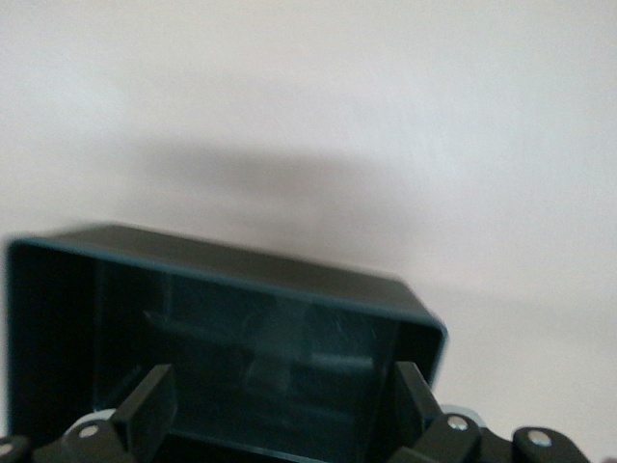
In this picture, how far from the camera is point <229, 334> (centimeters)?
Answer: 36.4 centimeters, roughly.
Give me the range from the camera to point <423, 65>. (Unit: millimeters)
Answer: Its depth is about 310 millimeters.
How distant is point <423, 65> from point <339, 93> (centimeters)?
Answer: Close to 7.3 centimeters.
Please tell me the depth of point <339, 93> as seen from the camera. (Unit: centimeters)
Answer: About 32.1 centimeters from the camera.
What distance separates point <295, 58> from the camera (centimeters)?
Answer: Roughly 31.8 centimeters from the viewpoint.
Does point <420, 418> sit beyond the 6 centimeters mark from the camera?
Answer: Yep.
